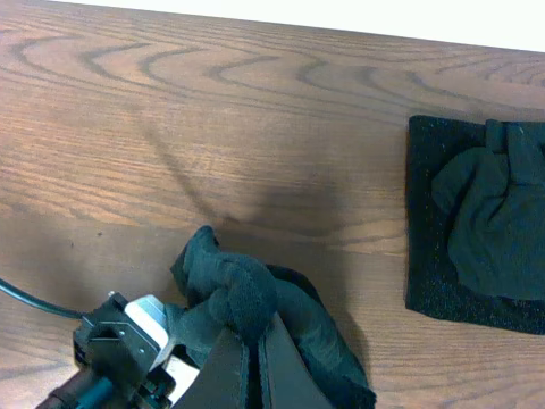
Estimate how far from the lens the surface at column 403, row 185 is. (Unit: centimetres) The depth is 52.4 centimetres.
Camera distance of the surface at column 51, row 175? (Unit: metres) The camera is 0.498 metres from the surface at column 51, row 175.
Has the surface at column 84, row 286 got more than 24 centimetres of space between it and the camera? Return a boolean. True
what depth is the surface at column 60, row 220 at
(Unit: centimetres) Roughly 48.3 centimetres from the viewpoint.
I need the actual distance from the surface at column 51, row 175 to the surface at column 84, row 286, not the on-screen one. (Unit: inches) Approximately 6.5 inches.
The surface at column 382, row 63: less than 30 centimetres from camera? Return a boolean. False
